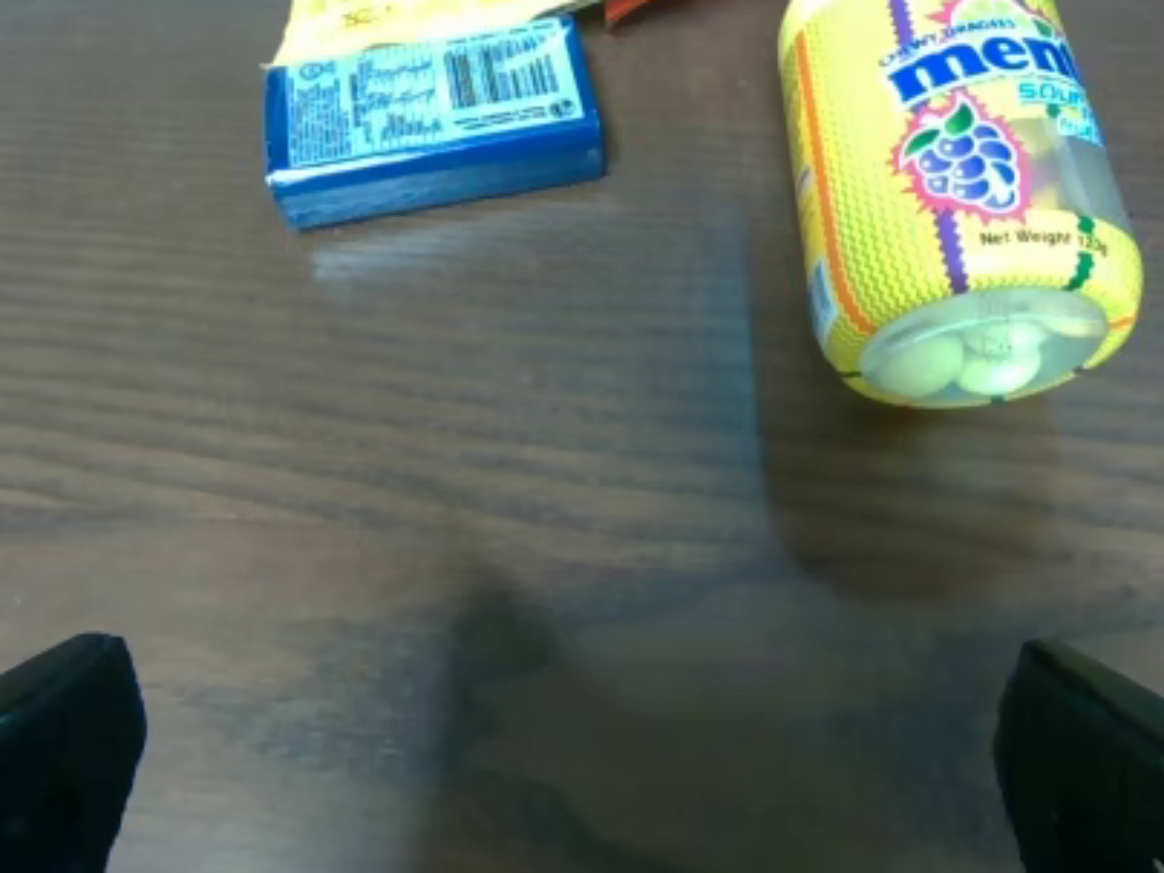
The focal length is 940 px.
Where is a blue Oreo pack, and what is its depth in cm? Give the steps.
Location: (433, 122)
Endpoints: (265, 151), (592, 95)
Size in the image = √((592 - 265)² + (151 - 95)²) = 332 px
Actual size ≈ 7.6 cm
Depth = focal length · actual size / size in the image = 940 · 7.6 / 332 = 21.5 cm
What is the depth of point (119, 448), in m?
0.20
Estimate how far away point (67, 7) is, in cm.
27.8
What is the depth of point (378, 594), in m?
0.18
